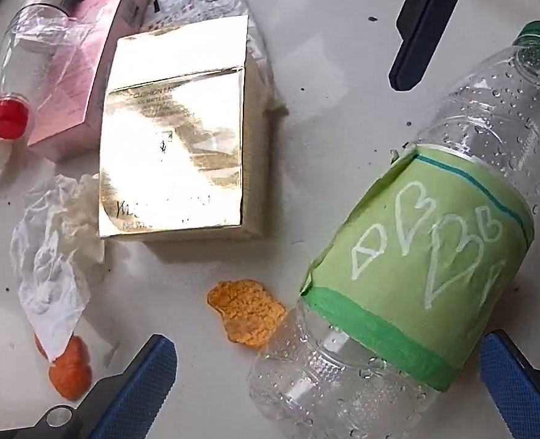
viewer distance to the spot at <323, 37>	20.9 cm.
d(the spot at <35, 273>, the spot at <475, 35>)	29.3 cm.
the spot at <207, 242> z-depth	18.8 cm.
the spot at <353, 147>-the spot at <167, 6> closer to camera	The spot at <353, 147>.
camera-to-spot at <298, 29> distance	21.6 cm.
the spot at <35, 273> z distance from camera	17.9 cm.
